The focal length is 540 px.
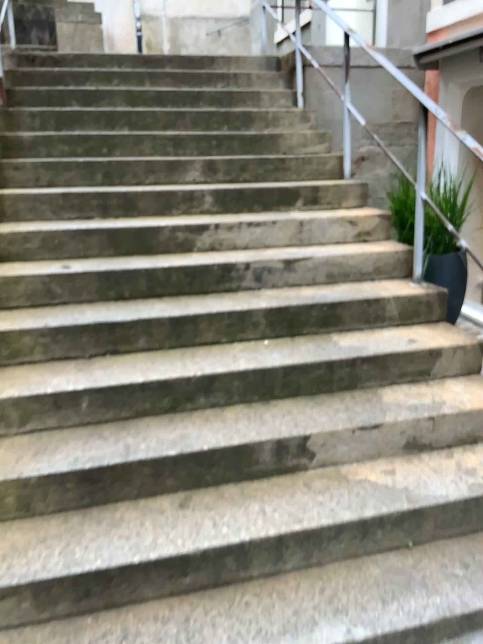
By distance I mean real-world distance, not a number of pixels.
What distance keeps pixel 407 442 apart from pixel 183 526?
979 millimetres

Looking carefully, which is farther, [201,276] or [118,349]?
[201,276]

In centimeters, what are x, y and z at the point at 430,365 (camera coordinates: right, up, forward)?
(92, -24, 261)

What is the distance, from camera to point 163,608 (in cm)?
170

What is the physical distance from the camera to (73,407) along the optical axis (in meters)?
2.20

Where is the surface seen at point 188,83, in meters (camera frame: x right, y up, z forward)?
(-0.44, 1.96, 4.57)

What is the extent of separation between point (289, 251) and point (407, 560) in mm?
1749

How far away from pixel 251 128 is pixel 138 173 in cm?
106

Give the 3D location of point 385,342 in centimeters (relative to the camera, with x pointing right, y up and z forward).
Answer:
(69, -13, 257)

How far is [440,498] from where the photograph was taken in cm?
199

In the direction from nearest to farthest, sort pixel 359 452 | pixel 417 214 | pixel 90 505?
pixel 90 505 < pixel 359 452 < pixel 417 214

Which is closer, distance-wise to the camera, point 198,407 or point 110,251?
point 198,407

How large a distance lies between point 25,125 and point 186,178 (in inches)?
49.2

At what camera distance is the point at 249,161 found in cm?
378

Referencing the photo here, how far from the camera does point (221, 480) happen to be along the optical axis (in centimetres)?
206

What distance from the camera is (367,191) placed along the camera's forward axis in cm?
363

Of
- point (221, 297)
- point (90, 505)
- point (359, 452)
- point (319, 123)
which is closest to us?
point (90, 505)

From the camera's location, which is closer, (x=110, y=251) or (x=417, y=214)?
(x=110, y=251)

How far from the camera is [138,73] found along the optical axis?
4.66 m

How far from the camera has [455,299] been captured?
142 inches

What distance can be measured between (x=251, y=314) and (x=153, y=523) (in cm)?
119

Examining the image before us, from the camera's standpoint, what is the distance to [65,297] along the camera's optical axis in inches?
103

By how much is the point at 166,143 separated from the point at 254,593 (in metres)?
3.01
